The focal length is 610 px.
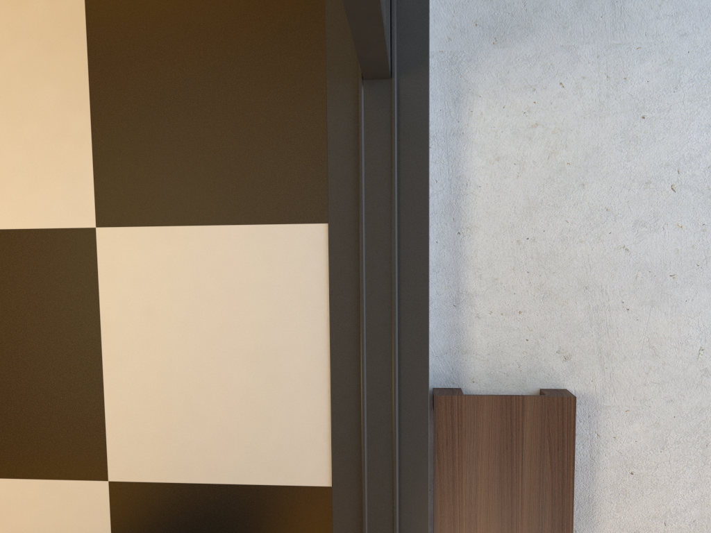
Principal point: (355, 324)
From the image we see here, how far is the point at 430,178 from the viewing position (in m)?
1.59

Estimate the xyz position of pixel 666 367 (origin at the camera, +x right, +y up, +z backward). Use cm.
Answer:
(80, -11, -158)

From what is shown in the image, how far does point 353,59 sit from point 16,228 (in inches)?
37.6

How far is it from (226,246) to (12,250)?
1.85ft

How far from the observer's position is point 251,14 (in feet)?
4.82

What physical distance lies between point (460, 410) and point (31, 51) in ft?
4.59

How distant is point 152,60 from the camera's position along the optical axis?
1.50 metres

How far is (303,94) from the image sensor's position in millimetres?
1474

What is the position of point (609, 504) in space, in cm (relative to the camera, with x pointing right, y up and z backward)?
(67, -48, -163)

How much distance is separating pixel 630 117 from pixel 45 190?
149 centimetres

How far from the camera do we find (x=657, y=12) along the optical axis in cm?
151

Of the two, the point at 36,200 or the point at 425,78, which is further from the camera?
the point at 36,200

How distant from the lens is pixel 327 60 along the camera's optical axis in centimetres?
146

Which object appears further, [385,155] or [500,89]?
[500,89]

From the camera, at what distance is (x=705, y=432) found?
5.21 ft

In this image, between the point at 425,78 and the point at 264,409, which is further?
the point at 264,409

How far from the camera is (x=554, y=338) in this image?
160 cm

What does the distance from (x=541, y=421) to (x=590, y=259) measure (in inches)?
17.2

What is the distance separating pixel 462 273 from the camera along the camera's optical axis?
5.28ft

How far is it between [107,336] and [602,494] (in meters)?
1.36

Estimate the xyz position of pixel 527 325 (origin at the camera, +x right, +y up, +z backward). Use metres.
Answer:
(0.45, 0.00, -1.61)
